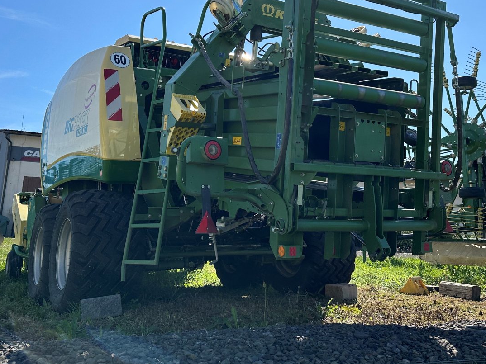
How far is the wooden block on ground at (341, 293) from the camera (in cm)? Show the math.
Opposite edges: (324, 293), (357, 292)
Physical size ≈ 36.6 cm
Size in pixels = √((357 - 324)² + (293 - 292)²) = 33 px
Focal length ≈ 590 px
Distance from the camera = focal length × physical size / size in pixels = 590 × 36.6 / 33 = 654.4 cm
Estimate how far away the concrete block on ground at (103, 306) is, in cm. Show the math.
Opposite edges: (80, 310), (121, 304)
Physical size ≈ 39.1 cm
Size in pixels = √((121 - 80)² + (310 - 304)²) = 41 px
Distance from the camera = focal length × physical size / size in pixels = 590 × 39.1 / 41 = 562.7 cm
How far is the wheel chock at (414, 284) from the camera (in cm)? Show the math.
Opposite edges: (399, 291), (428, 291)
Physical size ≈ 36.2 cm
Size in pixels = 428 - 399 = 29 px
Distance from the camera = focal length × physical size / size in pixels = 590 × 36.2 / 29 = 736.5 cm
